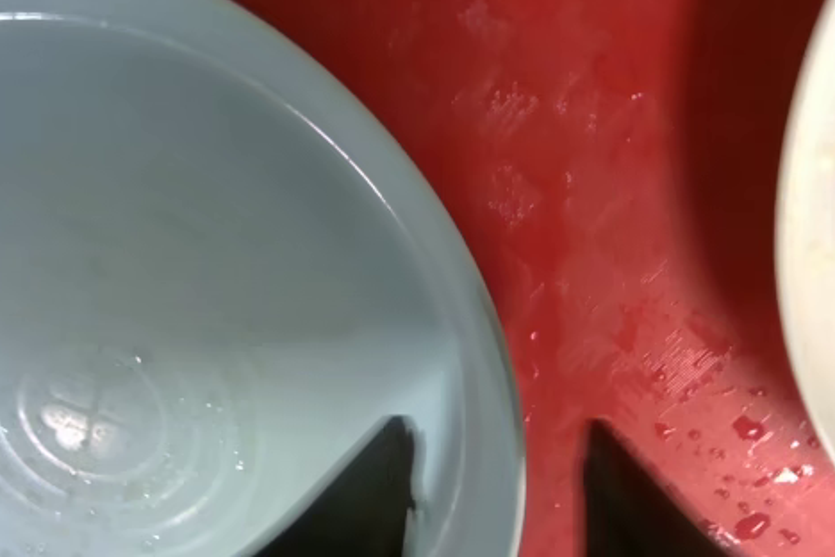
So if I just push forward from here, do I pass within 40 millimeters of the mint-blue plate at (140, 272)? No
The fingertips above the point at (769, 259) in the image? No.
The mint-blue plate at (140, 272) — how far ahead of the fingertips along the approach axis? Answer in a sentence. Depth-wise, along the approach, the mint-blue plate at (140, 272) lies in front of the fingers by 2.9 centimeters.
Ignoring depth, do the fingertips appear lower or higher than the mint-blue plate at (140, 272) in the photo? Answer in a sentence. The fingertips are lower in the photo.
